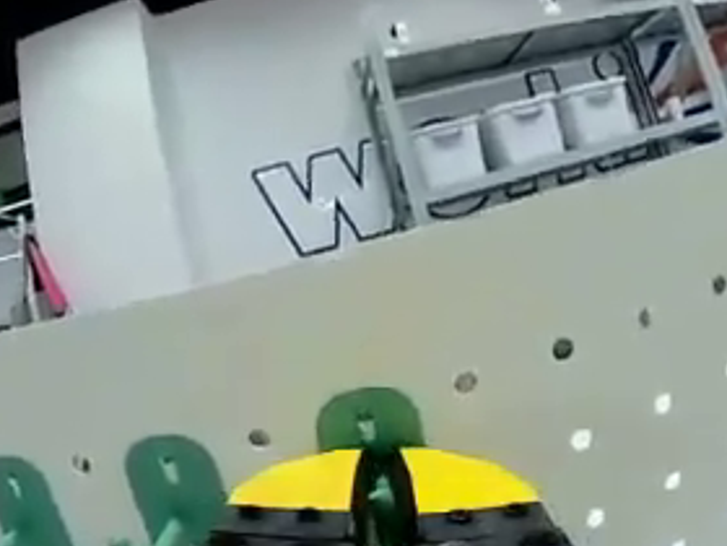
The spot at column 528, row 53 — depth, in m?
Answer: about 2.38 m
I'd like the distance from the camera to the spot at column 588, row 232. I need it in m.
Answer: about 0.13 m
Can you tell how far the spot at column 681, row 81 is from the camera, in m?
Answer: about 2.52 m
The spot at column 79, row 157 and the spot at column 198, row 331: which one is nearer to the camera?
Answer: the spot at column 198, row 331
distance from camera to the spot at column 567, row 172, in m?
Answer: about 2.62 m
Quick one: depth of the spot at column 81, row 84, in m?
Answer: about 2.23 m
